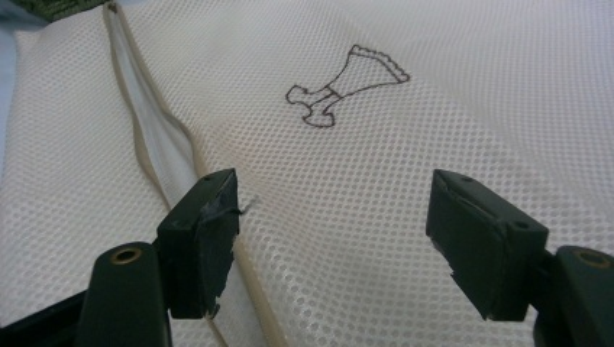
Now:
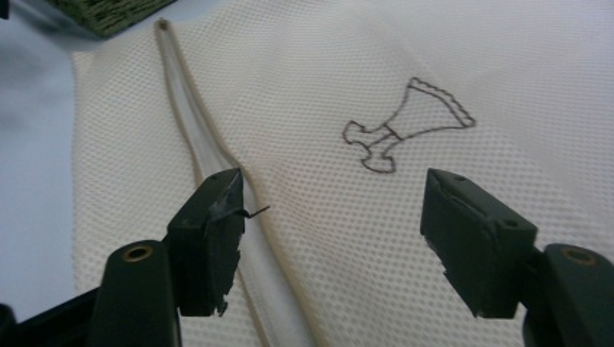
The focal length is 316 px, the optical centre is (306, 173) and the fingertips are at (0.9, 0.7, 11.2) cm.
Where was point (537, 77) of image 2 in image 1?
[470, 41]
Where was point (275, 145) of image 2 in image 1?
[219, 107]
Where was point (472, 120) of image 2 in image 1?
[407, 76]
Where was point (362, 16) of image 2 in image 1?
out of view
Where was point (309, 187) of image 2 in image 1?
[249, 142]
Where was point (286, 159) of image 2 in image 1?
[228, 119]
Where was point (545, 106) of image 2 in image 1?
[476, 64]
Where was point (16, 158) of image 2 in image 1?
out of view
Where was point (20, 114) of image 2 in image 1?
out of view
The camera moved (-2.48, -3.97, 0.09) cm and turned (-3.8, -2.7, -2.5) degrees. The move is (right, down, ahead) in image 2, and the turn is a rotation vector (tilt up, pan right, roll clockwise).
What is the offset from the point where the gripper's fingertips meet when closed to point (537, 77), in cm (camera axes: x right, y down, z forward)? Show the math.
Same point in image 1: (470, 41)
Lens distortion: small
Corrected for the turn = (470, 41) rotated by (3.8, 2.7, 2.5) degrees = (501, 20)
Shift in y = 20 - 77 = -57 px
Pixels from centre = 20 - 173 = -153 px
Depth = (focal length × move down - pixels from centre × move ahead) / shift = (316 × (-3.97) - (-153) × 0.09) / (-57) = (-1254.52 - (-13.77)) / (-57) = -1240.75 / (-57) = 21.8 cm
Right of the camera ≈ 16.2 cm
Down from the camera ≈ -6.7 cm
Offset = (right, down, depth) - fingertips = (16.2, -6.7, 21.8) - (0.9, 0.7, 11.2) = (15.3, -7.4, 10.6) cm
If I closed now, would that point be between the fingertips? no
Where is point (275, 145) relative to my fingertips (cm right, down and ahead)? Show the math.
Same point in image 1: (219, 107)
Lens distortion: small
Corrected for the turn = (219, 107) rotated by (3.8, 2.7, 2.5) degrees = (237, 82)
Shift in y = 82 - 145 = -63 px
Pixels from centre = 82 - 173 = -91 px
Depth = (focal length × move down - pixels from centre × move ahead) / shift = (316 × (-3.97) - (-91) × 0.09) / (-63) = (-1254.52 - (-8.19)) / (-63) = -1246.33 / (-63) = 19.8 cm
Right of the camera = (x - centre x) × depth / focal length = (275 - 306) × 19.8 / 316 = -1.9 cm
Down from the camera = (y - centre y) × depth / focal length = (145 - 173) × 19.8 / 316 = -1.8 cm
Offset = (right, down, depth) - fingertips = (-1.9, -1.8, 19.8) - (0.9, 0.7, 11.2) = (-2.8, -2.5, 8.6) cm
If I closed now, would that point be between the fingertips? no
